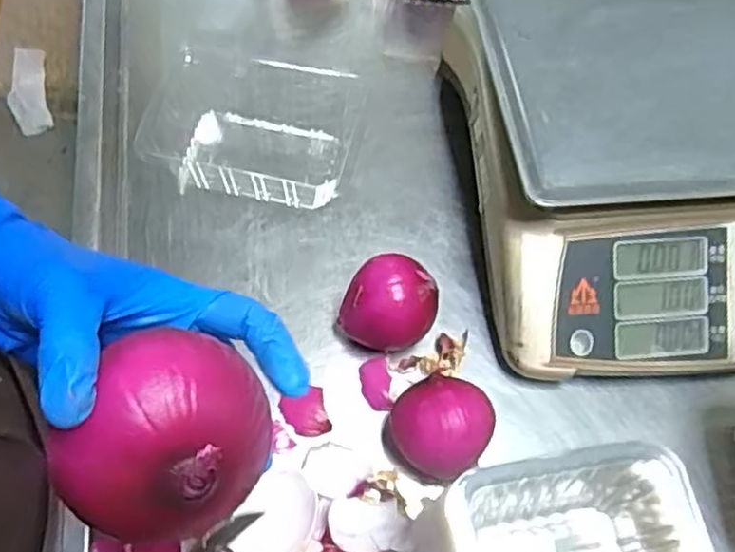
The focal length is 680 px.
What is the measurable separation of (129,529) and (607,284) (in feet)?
1.29

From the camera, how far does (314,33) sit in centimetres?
71.1

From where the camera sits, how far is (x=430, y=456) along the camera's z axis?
46.3 cm

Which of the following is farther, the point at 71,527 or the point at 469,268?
the point at 469,268

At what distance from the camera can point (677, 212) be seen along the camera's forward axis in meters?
0.54

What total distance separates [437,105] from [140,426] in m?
0.49

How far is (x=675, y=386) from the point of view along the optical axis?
559 mm

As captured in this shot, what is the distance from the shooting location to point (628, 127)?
1.776ft

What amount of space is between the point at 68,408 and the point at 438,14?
2.009ft

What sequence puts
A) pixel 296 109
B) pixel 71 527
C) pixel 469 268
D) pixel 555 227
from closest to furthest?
pixel 71 527
pixel 555 227
pixel 469 268
pixel 296 109

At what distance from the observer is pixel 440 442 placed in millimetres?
457

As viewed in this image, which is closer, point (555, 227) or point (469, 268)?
point (555, 227)

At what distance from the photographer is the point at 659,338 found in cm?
53.5

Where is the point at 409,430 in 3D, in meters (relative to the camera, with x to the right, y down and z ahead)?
(0.027, 0.107, 0.465)

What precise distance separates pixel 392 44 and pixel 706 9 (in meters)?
0.28

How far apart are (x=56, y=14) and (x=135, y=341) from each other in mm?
1717

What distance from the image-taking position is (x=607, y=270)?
1.718 feet

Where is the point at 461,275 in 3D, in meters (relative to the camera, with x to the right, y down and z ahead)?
(0.076, 0.001, 0.578)

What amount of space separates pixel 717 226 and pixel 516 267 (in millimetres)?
153

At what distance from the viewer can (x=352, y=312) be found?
49.6 cm

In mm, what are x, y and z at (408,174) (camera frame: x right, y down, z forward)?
(34, -88, 629)

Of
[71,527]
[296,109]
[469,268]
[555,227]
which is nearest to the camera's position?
[71,527]
